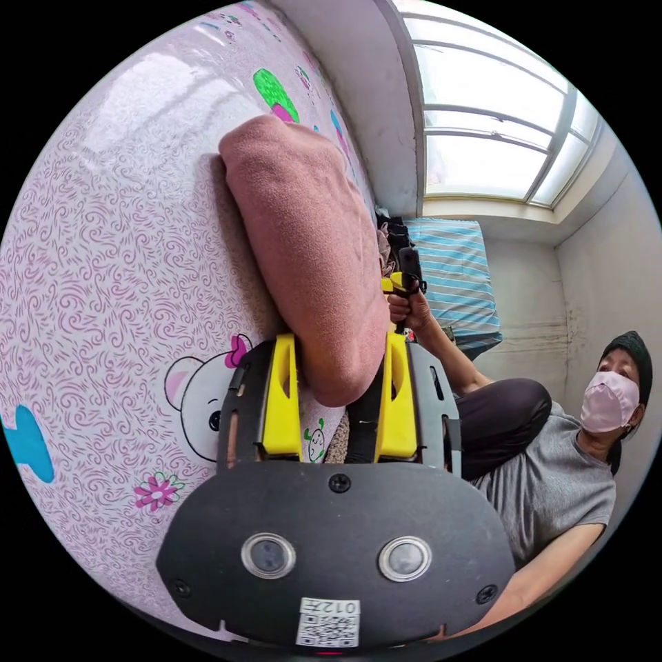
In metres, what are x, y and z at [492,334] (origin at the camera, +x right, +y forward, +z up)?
(1.683, 1.632, 0.009)

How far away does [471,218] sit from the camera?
1844 millimetres

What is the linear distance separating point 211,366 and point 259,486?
109 mm

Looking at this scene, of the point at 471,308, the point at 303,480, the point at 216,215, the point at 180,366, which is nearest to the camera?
the point at 303,480

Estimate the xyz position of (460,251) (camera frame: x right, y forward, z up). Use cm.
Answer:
(142.4, 177.6, 94.3)

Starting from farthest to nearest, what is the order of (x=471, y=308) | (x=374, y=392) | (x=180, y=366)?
(x=471, y=308)
(x=374, y=392)
(x=180, y=366)

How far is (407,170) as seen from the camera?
4.494ft

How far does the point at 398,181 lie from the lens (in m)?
1.531

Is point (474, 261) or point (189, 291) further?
point (474, 261)

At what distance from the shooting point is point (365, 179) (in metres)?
1.285

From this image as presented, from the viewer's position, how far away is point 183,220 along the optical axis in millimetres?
100

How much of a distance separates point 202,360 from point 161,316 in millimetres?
43

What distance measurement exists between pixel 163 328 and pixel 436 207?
9.458ft

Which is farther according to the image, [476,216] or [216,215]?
[476,216]

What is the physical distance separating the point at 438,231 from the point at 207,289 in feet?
8.194

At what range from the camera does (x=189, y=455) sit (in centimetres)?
9.5

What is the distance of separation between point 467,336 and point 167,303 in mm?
2204

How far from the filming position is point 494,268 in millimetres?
2177

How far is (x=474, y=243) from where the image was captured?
5.665 feet

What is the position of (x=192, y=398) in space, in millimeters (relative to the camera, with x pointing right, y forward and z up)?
(-97, 108, -43)

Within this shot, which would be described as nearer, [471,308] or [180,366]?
[180,366]

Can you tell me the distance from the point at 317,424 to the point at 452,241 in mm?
2395

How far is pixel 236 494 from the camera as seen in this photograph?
4.3 cm
